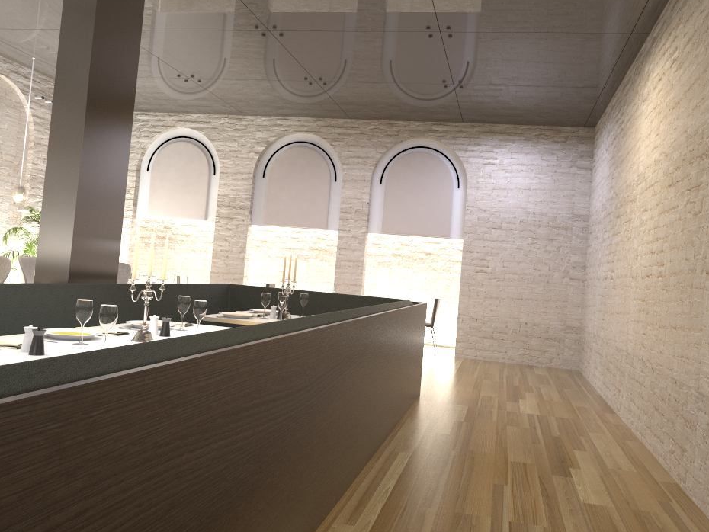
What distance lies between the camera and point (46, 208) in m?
5.55

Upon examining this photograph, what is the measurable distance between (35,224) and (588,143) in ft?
28.4

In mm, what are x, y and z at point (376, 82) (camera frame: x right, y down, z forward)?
(308, -2514, 9173)

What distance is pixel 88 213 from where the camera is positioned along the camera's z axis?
5.67 m

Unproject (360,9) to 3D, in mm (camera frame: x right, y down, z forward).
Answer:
(64, -2558, 6650)

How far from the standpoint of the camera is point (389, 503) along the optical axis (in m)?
3.74

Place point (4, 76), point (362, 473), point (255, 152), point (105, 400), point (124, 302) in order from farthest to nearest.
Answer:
point (255, 152)
point (4, 76)
point (124, 302)
point (362, 473)
point (105, 400)

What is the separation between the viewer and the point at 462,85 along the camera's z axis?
29.4ft

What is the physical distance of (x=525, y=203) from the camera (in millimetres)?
10857

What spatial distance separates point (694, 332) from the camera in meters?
4.41

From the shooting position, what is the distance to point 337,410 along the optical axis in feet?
11.5

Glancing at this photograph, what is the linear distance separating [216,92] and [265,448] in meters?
8.90

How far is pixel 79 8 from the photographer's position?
18.2 feet

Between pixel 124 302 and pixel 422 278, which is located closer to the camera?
pixel 124 302

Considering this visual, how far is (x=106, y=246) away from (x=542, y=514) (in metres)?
4.19

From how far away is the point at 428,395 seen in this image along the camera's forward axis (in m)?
7.26

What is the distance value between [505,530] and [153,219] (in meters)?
11.8

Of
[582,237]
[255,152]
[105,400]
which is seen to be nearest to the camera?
[105,400]

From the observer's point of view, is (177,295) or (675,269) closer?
(675,269)

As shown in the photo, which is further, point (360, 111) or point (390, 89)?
point (360, 111)

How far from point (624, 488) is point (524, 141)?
744 centimetres

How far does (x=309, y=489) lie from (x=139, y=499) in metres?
1.58

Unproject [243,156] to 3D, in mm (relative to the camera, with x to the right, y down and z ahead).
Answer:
(-1964, -1940, 11935)
